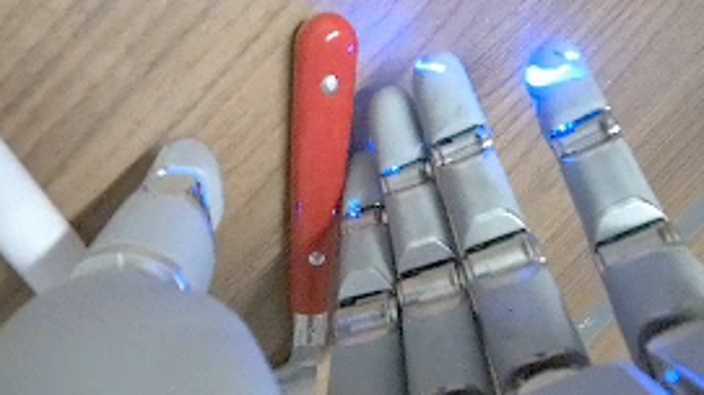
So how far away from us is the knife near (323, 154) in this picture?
16.2 cm

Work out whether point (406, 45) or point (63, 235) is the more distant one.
Point (406, 45)

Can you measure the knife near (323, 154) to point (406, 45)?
4.2 cm

